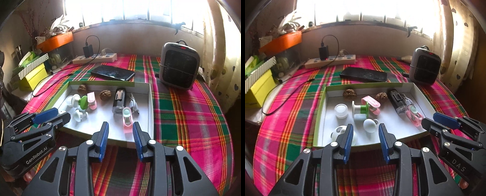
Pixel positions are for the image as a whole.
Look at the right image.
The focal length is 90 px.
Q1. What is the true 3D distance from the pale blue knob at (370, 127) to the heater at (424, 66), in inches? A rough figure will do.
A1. ~11 in

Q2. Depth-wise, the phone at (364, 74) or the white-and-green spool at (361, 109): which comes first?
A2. The white-and-green spool is the nearer one.

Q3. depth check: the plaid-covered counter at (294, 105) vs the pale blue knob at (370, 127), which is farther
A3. The plaid-covered counter.

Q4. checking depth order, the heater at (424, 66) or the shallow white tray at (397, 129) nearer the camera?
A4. The shallow white tray is closest.

